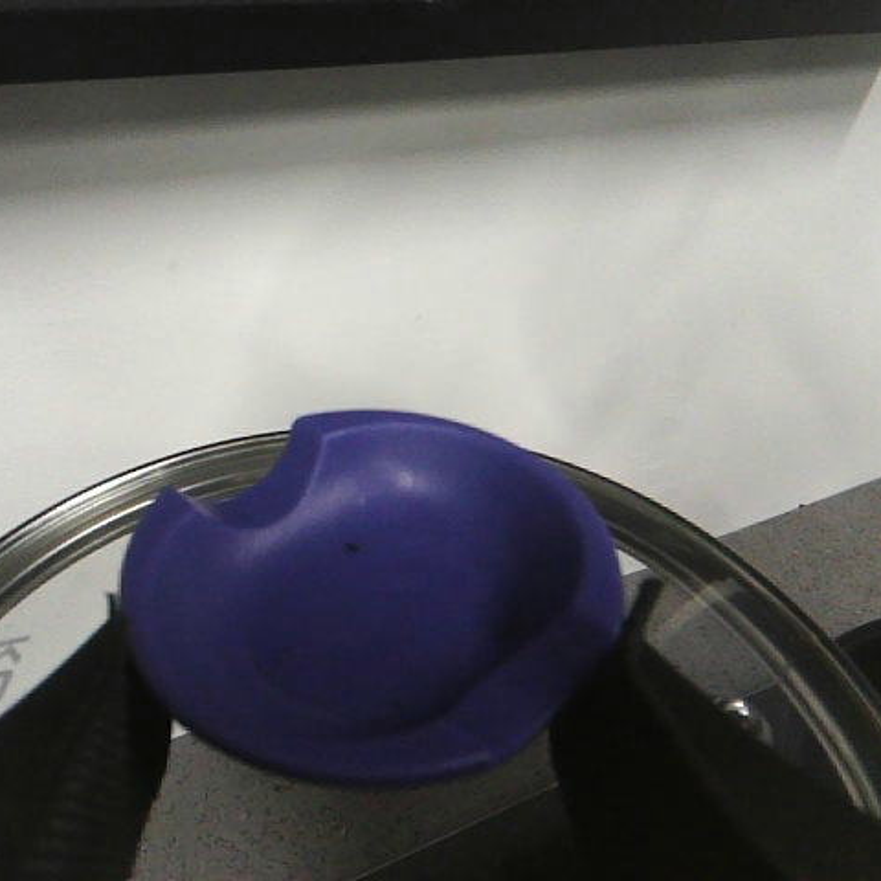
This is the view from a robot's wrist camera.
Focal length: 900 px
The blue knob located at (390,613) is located 0.8 centimetres from the end effector's fingertips.
